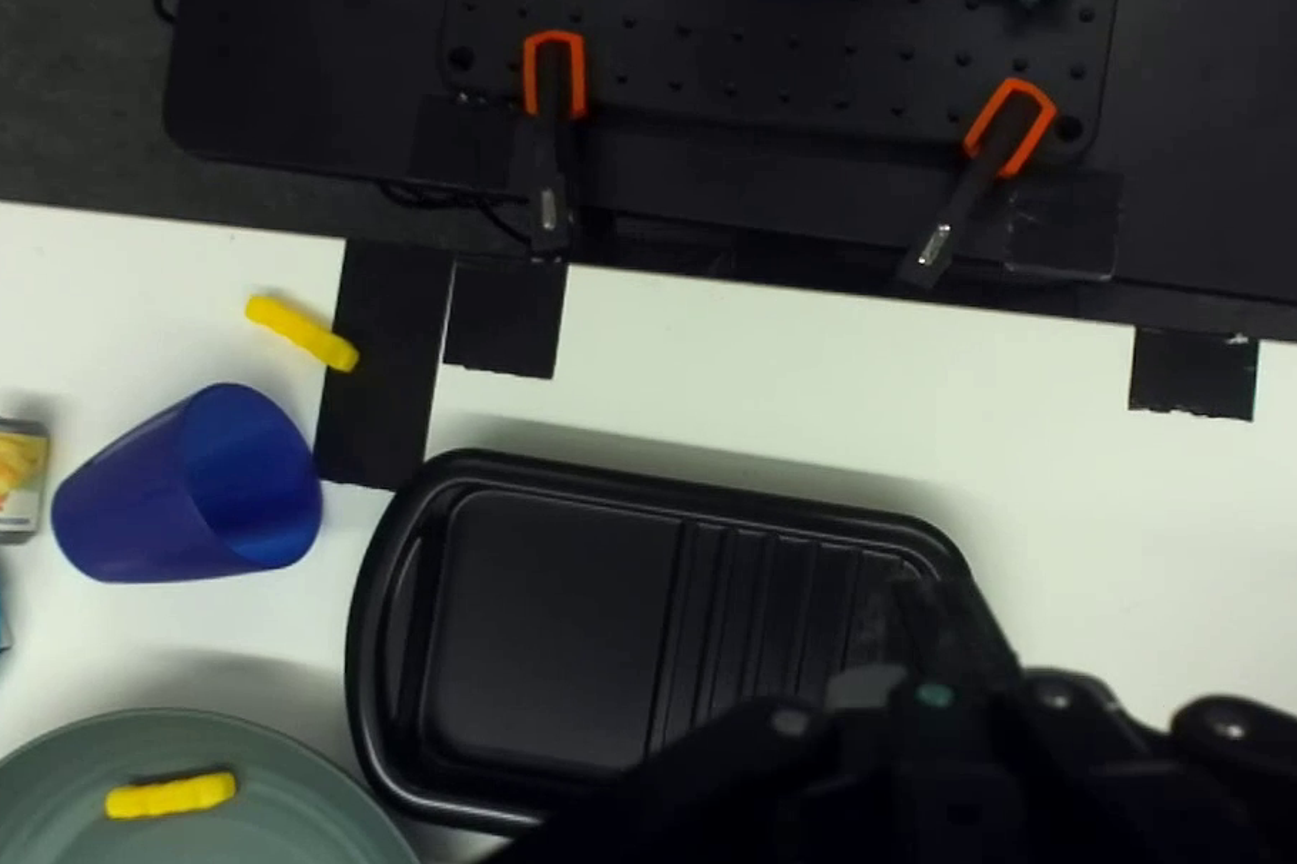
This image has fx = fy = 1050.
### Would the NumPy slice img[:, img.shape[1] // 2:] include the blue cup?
no

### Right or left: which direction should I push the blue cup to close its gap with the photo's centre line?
right

